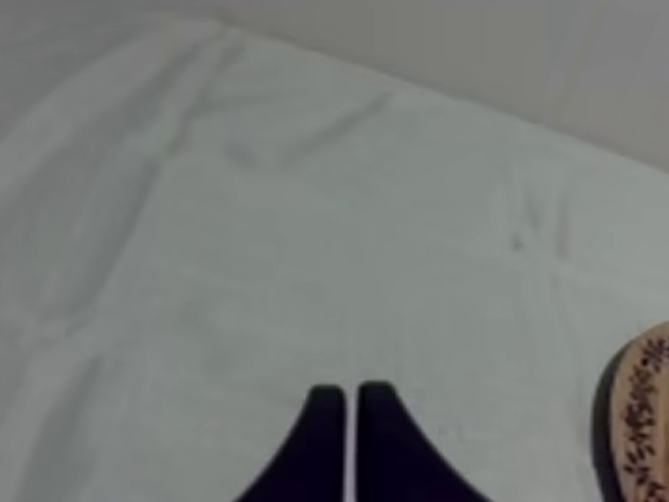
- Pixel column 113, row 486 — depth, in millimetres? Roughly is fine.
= 289
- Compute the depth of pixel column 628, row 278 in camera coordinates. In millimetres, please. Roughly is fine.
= 507
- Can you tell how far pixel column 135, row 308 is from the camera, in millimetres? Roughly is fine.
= 371
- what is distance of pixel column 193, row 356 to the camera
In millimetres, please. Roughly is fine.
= 357
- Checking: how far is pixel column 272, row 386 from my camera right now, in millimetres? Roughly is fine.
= 351
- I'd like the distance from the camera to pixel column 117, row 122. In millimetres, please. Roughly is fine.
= 493
